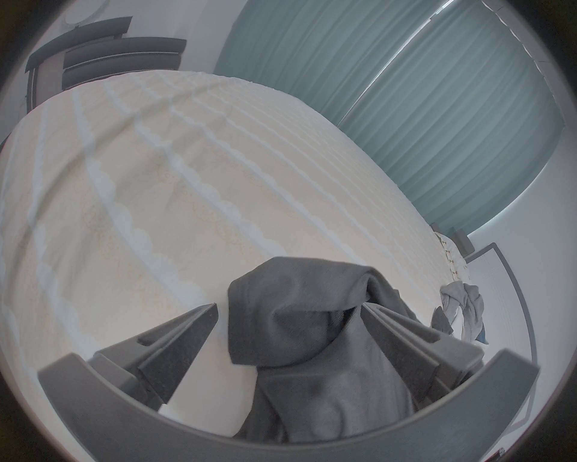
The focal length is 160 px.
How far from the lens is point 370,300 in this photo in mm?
139

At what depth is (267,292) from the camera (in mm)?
93

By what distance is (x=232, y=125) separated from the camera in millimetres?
233

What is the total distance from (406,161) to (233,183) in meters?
1.485

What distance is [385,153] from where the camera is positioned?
110.4 cm

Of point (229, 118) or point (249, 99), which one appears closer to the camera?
point (229, 118)

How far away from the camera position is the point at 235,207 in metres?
0.147

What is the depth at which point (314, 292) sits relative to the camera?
10.0 cm

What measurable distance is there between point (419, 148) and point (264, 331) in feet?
5.142

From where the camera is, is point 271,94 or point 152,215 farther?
point 271,94

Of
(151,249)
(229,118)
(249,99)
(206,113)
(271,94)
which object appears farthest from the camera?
(271,94)

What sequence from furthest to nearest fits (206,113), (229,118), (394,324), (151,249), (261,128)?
(261,128) > (229,118) > (206,113) > (151,249) > (394,324)

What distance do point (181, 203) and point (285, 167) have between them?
0.534ft

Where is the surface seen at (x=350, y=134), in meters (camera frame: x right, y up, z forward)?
(0.538, 0.822, 1.155)

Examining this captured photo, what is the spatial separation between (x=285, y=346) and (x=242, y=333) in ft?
0.090

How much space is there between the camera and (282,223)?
167mm

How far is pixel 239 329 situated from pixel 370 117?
4.970 feet

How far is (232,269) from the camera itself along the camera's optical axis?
4.50 inches

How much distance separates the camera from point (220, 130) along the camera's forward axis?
207 mm

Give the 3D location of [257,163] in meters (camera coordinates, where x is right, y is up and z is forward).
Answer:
(-0.041, 0.094, 0.205)

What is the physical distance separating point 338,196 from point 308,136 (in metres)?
0.245

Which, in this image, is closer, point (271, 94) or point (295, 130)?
point (295, 130)

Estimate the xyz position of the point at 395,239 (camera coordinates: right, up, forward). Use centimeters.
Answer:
(26.2, -2.2, 33.1)
